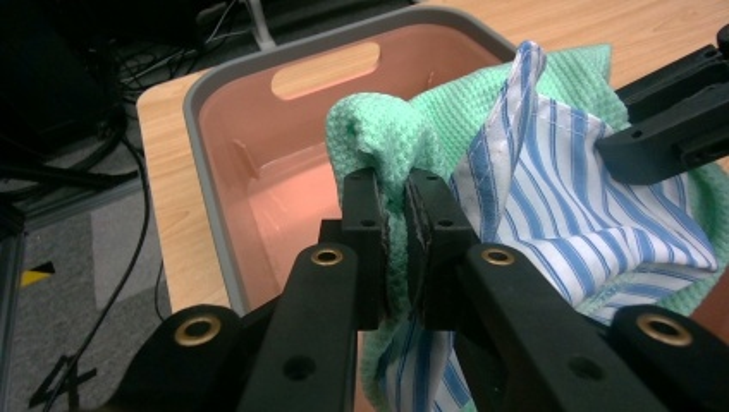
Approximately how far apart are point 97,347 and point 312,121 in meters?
0.906

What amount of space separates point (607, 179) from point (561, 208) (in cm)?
2.4

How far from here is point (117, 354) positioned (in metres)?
0.846

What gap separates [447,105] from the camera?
0.136 meters

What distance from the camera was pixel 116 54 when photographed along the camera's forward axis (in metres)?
1.599

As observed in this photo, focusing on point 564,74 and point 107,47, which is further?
point 107,47

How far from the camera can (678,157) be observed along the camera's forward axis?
11.7cm

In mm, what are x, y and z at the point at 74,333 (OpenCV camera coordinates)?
(-690, 304, 881)

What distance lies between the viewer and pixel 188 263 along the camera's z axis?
0.250m

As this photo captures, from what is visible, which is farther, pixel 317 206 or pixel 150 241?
pixel 150 241

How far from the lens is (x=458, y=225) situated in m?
0.079

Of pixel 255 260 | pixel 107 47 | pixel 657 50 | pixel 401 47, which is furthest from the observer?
pixel 107 47

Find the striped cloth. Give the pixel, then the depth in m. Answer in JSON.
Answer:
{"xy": [559, 213], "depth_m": 0.119}

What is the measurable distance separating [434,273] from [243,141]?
0.732 ft

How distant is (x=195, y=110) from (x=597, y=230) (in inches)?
8.09

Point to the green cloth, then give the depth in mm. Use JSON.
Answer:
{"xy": [385, 146], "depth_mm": 101}

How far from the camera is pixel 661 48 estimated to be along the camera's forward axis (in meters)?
0.366

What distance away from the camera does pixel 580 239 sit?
0.114 metres

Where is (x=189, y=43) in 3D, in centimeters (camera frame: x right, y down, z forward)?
(-68.3, -63.6, 144.8)
